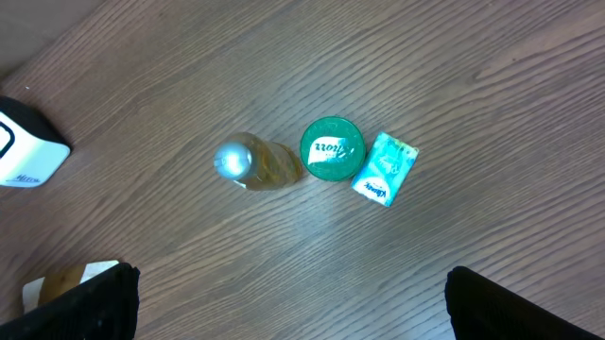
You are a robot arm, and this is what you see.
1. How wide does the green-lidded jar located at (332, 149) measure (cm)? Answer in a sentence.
The green-lidded jar located at (332, 149) is approximately 6.4 cm in width.
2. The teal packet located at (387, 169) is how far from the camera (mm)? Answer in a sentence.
The depth of the teal packet located at (387, 169) is 346 mm.
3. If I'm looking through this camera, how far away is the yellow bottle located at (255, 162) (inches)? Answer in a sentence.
The yellow bottle located at (255, 162) lies at roughly 9.5 in from the camera.
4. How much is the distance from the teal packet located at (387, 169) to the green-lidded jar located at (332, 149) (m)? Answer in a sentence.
The estimated distance from the green-lidded jar located at (332, 149) to the teal packet located at (387, 169) is 0.085 m.
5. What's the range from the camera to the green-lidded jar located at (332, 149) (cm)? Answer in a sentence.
The green-lidded jar located at (332, 149) sits 29.7 cm from the camera.
